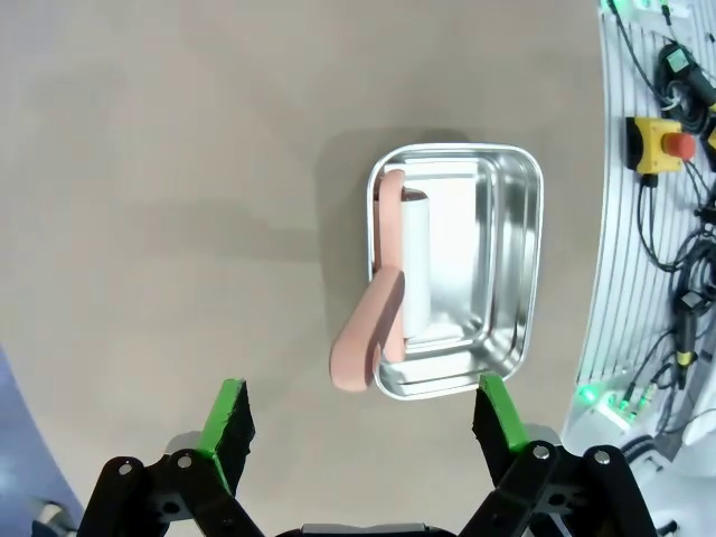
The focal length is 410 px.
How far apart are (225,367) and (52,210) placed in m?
0.197

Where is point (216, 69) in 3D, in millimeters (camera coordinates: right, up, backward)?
(-100, 146, -252)

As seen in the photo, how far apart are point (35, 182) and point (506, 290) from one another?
0.400 metres

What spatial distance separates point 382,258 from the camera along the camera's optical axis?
0.839ft

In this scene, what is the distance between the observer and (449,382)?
310mm

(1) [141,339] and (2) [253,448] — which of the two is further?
(2) [253,448]

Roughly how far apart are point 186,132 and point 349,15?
14.6 cm

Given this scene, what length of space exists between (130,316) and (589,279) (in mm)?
426

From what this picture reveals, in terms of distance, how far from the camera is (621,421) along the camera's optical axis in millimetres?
558

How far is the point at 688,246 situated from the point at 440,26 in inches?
24.80

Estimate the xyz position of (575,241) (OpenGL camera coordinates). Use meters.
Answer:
(0.207, 0.032, -0.347)

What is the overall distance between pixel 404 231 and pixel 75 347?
0.296 metres

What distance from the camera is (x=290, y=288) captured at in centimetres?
31.3

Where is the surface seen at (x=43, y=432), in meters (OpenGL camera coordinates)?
(-0.332, -0.166, -0.312)

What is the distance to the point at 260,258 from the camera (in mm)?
301

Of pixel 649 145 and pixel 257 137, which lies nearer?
pixel 257 137

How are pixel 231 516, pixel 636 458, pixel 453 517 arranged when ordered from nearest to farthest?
pixel 231 516 < pixel 453 517 < pixel 636 458

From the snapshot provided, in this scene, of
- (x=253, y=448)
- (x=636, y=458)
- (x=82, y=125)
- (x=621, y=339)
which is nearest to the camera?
(x=82, y=125)

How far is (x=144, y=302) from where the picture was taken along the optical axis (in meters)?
0.295

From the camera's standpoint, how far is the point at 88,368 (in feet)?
0.991

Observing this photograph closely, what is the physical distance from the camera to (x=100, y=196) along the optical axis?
0.262 metres

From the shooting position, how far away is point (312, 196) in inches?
11.56

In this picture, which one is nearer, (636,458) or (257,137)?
(257,137)
